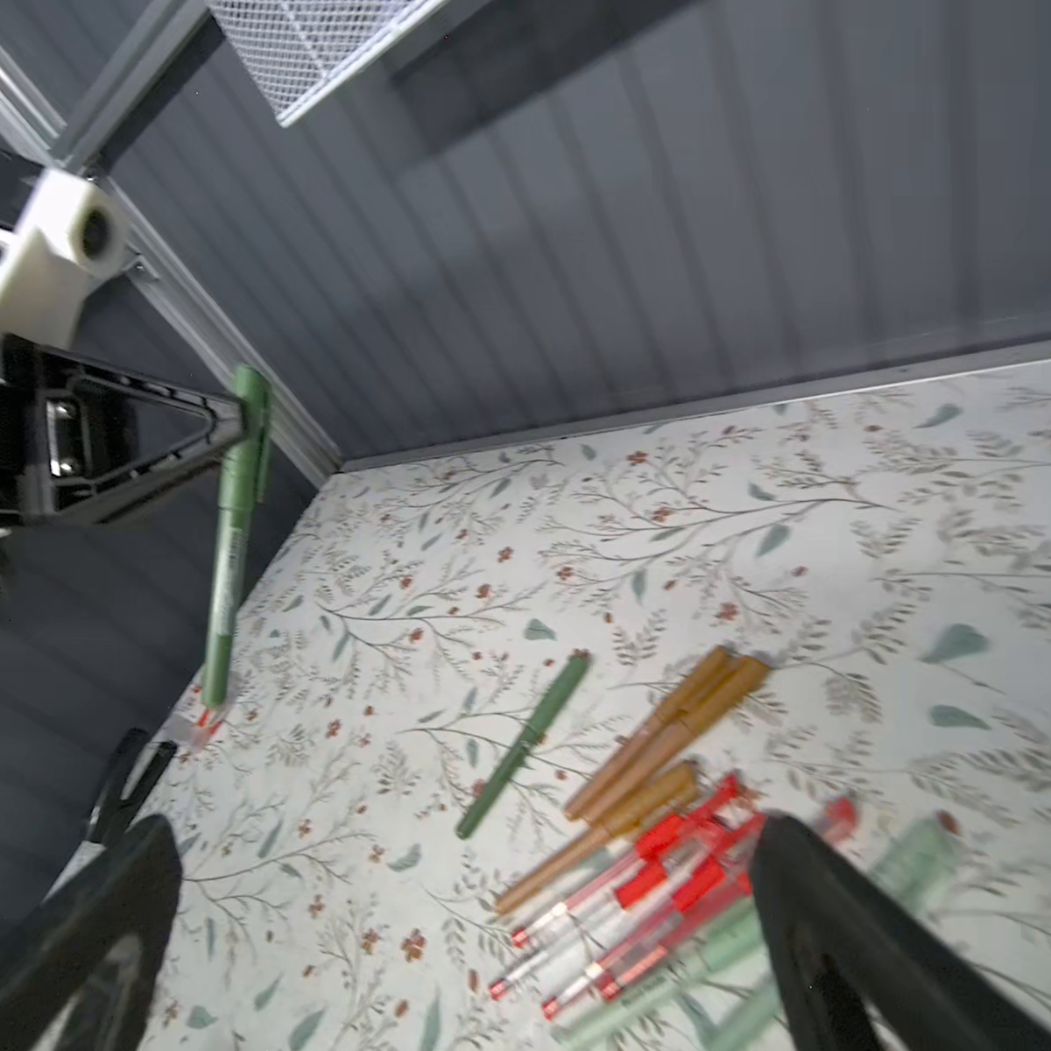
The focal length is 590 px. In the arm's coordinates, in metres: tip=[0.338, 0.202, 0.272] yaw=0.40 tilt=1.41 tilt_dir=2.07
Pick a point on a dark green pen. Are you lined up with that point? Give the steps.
Dark green pen: pixel (574, 669)
Going straight down, the gripper lands: below the picture
Offset right in the picture ≈ -0.062 m
Offset up in the picture ≈ 0.227 m
Picture right, in the arm's axes = (cos(yaw), sin(yaw)) = (cos(0.40), sin(0.40)) = (0.921, 0.389)
Picture up, in the arm's axes = (-sin(yaw), cos(yaw)) = (-0.389, 0.921)
Move = offset right × picture right + offset up × picture up = -0.062 × (0.921, 0.389) + 0.227 × (-0.389, 0.921) = (-0.145, 0.185) m
Goal = tip + move = (0.338, 0.202) + (-0.145, 0.185) = (0.193, 0.387) m
Length of the move = √((-0.145)² + 0.185²) = 0.235 m
Lined up (within 0.02 m)? 0.235 ≥ 0.02, so no
